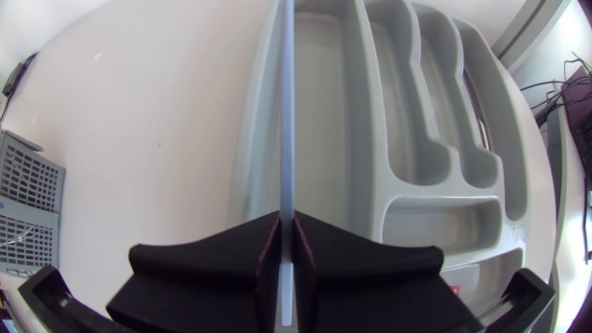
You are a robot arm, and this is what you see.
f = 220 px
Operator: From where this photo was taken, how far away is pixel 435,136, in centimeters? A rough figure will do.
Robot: Pixel 435,136 sits about 16 centimeters away.
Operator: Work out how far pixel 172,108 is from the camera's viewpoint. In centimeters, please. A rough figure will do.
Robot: The depth is 19 centimeters.
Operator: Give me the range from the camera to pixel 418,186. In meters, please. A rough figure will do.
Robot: 0.12 meters or so.
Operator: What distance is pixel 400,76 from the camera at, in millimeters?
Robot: I'd estimate 200 millimeters.
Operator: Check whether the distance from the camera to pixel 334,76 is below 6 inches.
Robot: Nope.
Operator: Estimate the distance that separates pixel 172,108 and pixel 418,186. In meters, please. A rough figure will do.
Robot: Estimated: 0.22 meters.
